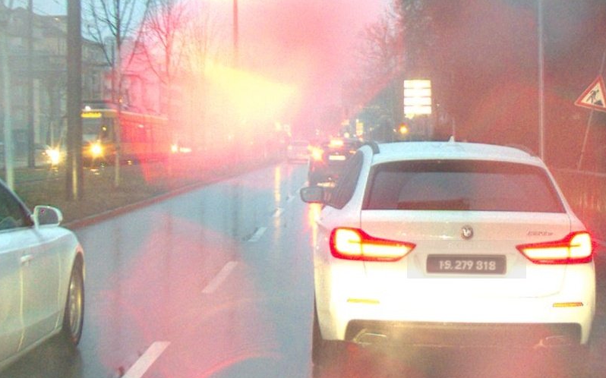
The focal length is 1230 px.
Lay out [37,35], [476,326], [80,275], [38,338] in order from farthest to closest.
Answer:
[37,35]
[80,275]
[38,338]
[476,326]

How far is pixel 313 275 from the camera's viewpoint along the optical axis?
23.3ft

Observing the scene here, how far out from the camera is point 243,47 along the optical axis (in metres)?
17.0

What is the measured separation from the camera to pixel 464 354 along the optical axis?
707 centimetres

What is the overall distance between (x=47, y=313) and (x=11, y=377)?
2.09 feet

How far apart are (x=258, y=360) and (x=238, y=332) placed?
28 cm

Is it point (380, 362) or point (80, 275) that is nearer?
point (380, 362)

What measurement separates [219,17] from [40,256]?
9.77 m

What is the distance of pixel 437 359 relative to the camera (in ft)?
23.1

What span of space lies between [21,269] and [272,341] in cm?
150

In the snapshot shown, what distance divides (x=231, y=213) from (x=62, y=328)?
6.51ft

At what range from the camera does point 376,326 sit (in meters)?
7.09

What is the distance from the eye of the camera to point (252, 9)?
16.9 meters

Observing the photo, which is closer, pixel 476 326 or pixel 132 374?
pixel 476 326

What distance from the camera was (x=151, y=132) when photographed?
1705 cm

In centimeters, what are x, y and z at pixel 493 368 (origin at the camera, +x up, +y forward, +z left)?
(-98, 706, -110)

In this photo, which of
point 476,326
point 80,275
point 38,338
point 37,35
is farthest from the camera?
point 37,35

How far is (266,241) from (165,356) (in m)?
2.11

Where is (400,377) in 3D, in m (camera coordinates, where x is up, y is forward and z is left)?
(-1.03, 7.05, -0.56)

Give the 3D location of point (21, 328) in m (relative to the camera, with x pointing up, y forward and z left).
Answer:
(-0.76, 7.10, 1.61)

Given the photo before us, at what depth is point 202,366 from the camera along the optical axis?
7055mm

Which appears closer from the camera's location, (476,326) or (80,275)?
(476,326)

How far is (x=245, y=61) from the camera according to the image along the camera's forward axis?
55.6ft
